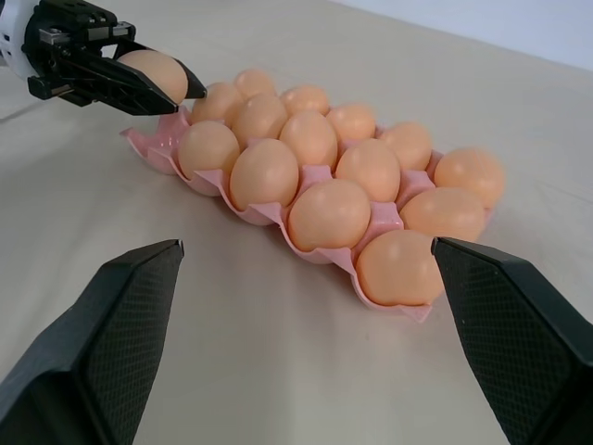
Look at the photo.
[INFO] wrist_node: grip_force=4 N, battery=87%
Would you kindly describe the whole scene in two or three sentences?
A pink tray of brown eggs sits on a plain, light-coloured surface. At the upper left, a black robotic gripper is holding an egg by the tray's corner. Two dark fingers of the gripper carrying the camera come into view from the lower left and lower right.

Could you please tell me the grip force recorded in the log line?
The recorded grip force is 4 N.

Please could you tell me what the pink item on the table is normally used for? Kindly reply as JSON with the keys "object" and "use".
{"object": "egg tray", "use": "holding and protecting eggs during storage or transport"}

Let me know whether the point at (356, 223) is farther from the camera than 9 centimeters.
yes

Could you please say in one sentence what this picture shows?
A robot gripper holds an egg at one corner of a pink tray filled with brown eggs on a pale surface.

Now determine: the carton seen at (384, 219) or the point at (456, 270), which is farther from the camera?
the carton seen at (384, 219)

How far apart are the point at (456, 270) and the carton seen at (384, 219) in real space, point to point in centimetres?
10.9 centimeters

